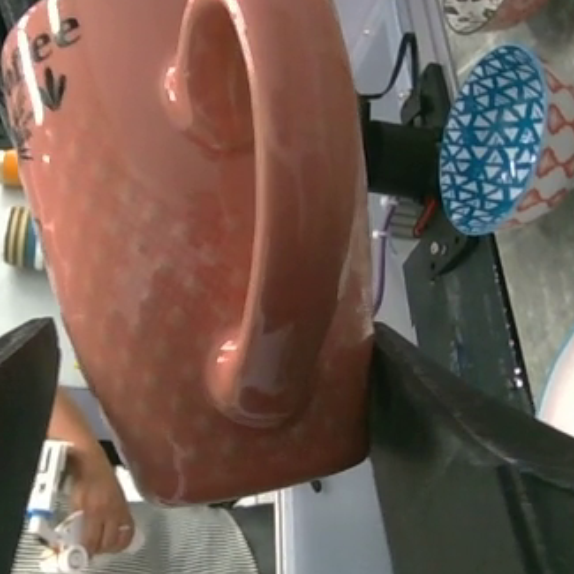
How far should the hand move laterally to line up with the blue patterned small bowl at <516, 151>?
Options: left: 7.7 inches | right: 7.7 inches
right: 7.7 inches
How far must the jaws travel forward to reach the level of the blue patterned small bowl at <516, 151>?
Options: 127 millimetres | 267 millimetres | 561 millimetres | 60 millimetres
267 millimetres
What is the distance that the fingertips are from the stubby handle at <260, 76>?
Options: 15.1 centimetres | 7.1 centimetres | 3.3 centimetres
7.1 centimetres
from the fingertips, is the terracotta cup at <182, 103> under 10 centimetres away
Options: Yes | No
Yes
